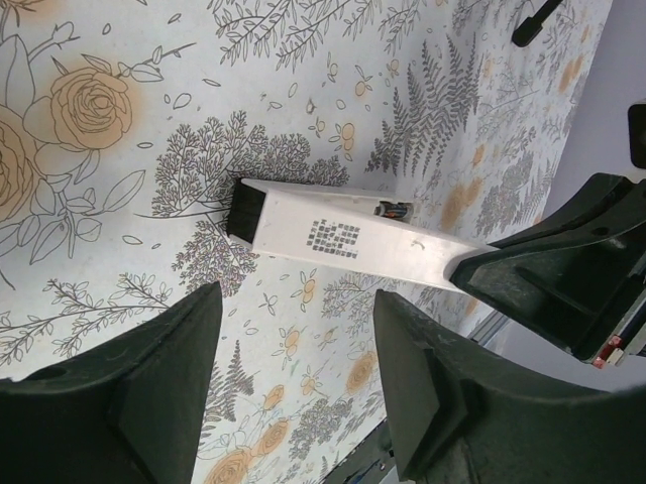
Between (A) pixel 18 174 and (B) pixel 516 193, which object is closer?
(A) pixel 18 174

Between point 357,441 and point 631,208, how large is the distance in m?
0.33

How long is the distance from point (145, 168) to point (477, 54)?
28.3 cm

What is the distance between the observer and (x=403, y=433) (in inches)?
4.28

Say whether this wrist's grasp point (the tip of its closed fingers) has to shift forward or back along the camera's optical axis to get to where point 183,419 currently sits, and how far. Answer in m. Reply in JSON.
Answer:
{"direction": "back", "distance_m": 0.050}

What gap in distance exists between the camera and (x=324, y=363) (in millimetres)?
324

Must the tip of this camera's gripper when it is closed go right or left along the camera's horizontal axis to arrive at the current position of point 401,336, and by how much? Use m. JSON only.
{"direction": "right", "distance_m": 0.028}

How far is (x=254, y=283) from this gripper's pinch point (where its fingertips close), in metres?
0.09

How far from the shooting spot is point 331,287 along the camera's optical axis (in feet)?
0.96

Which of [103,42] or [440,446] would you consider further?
[103,42]

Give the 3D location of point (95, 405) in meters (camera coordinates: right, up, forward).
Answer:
(-0.031, -0.022, 0.057)

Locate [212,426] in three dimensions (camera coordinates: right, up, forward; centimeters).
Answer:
(-6.4, -10.6, 24.6)

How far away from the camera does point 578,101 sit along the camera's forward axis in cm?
65.2

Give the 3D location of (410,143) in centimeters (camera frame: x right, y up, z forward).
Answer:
(6.1, 6.9, 30.6)

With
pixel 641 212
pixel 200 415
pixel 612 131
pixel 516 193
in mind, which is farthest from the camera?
pixel 612 131

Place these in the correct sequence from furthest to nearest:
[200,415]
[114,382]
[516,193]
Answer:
[516,193] → [200,415] → [114,382]

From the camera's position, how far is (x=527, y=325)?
0.791ft

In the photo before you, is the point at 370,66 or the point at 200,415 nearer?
the point at 200,415

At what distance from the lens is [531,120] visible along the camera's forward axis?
1.632ft

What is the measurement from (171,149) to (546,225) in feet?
0.67

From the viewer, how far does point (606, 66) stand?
24.54 inches

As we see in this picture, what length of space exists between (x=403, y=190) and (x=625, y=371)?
654 millimetres

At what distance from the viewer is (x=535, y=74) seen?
0.45 metres

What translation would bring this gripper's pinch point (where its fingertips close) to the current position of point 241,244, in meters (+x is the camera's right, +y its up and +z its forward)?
(-0.029, 0.019, 0.048)

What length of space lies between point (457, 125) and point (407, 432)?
0.30 metres

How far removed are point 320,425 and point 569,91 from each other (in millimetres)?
527

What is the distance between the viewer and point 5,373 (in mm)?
146
